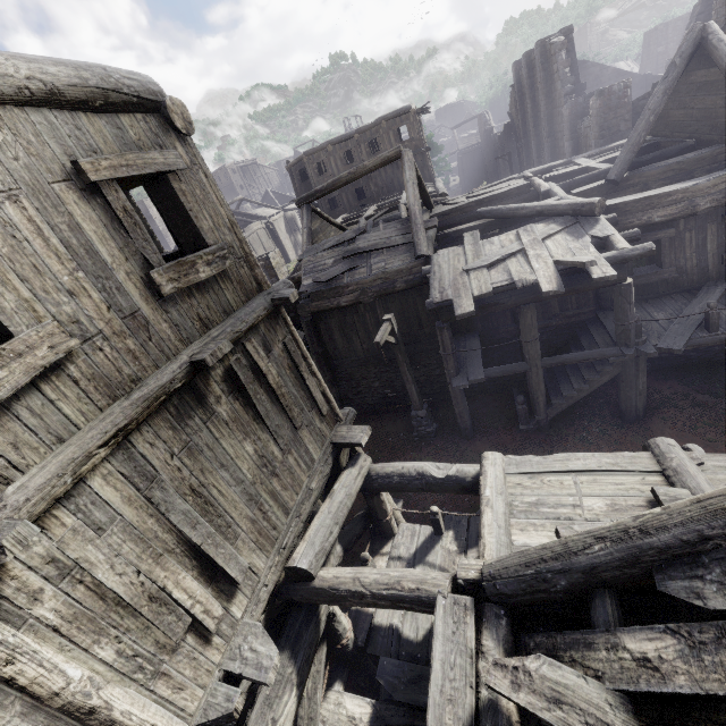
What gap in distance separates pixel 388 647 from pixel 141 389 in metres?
5.92

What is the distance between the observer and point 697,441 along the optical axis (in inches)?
374

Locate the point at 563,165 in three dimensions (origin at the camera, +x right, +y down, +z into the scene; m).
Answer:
(9.23, -9.13, 16.73)

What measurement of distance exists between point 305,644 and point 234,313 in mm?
4366

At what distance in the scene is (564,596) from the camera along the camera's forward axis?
3168mm

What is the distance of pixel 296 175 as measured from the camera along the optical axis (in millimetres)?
31703

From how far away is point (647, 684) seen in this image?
231 centimetres

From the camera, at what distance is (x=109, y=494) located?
322 cm

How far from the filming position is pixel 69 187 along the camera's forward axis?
3357 millimetres

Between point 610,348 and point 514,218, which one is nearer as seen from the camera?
point 610,348

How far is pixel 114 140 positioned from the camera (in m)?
3.83

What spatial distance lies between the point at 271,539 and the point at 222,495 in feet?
3.59

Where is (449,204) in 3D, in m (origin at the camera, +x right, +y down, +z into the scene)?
(4.10, -7.48, 17.16)

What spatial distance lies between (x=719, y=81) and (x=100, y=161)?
632 inches

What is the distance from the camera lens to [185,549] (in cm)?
377

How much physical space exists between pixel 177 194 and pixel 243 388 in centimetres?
249

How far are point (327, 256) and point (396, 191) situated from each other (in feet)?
60.6

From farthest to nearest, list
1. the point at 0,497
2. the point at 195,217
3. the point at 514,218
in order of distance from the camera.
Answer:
the point at 514,218 → the point at 195,217 → the point at 0,497

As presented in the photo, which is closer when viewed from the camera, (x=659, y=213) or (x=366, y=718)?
(x=366, y=718)

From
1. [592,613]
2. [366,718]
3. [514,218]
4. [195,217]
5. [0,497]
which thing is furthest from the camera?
[514,218]

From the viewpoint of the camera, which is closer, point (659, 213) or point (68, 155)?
point (68, 155)

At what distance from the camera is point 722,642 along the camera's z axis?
2.17m

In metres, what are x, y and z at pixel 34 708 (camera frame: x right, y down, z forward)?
(-2.35, 2.47, 2.60)
